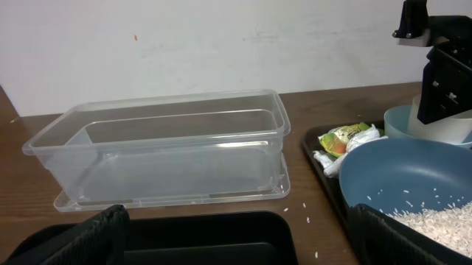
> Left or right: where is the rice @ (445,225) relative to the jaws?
right
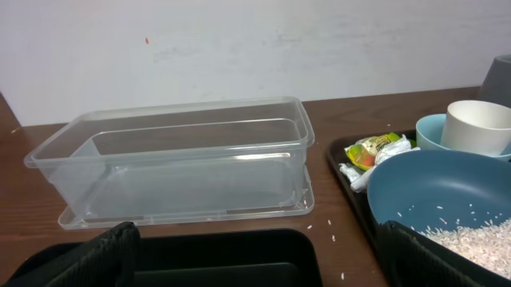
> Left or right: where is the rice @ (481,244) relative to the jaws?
right
